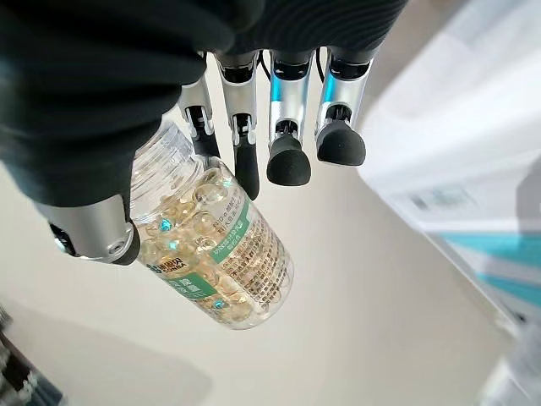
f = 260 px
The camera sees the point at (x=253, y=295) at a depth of 97 mm.
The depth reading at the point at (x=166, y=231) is 78 mm.
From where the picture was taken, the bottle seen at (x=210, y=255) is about 84 mm away.
